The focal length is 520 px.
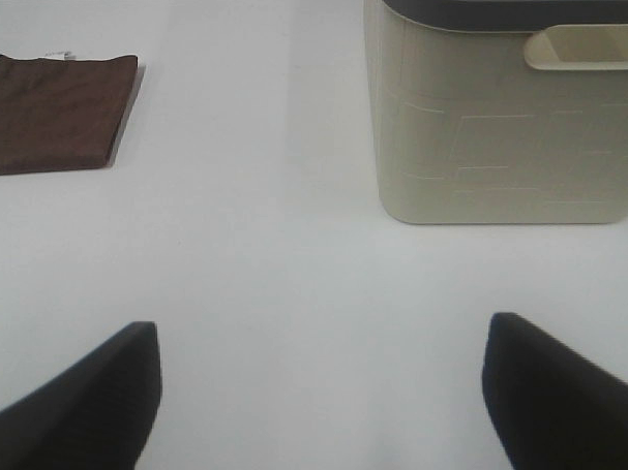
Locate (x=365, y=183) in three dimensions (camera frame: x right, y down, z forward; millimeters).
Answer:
(47, -47, 472)

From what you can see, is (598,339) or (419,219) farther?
(419,219)

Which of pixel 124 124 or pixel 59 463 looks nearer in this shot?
pixel 59 463

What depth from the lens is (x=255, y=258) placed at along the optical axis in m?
0.422

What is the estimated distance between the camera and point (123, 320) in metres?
0.388

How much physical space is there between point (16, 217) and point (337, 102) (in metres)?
0.321

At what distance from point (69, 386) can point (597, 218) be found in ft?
1.417

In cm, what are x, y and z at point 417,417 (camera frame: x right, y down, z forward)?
(6.7, 11.9, 34.1)

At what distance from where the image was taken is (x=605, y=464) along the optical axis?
0.076 metres

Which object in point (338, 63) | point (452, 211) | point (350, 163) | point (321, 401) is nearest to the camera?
point (321, 401)

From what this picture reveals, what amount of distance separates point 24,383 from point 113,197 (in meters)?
0.171

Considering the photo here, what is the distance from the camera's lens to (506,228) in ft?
1.430

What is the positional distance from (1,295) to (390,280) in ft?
0.980

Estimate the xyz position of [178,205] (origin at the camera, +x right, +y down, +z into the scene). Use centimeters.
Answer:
(-11.9, -2.7, 45.7)

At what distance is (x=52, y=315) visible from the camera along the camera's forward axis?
0.391 m

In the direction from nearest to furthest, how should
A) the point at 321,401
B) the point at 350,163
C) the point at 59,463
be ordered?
the point at 59,463
the point at 321,401
the point at 350,163

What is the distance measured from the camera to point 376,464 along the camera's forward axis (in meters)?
0.324

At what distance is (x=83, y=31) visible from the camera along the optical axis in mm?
628

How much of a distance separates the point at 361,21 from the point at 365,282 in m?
0.386

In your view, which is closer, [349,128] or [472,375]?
[472,375]

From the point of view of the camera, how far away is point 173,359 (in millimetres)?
369

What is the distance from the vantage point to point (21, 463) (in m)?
0.068

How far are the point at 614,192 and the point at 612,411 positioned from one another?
36.9 centimetres
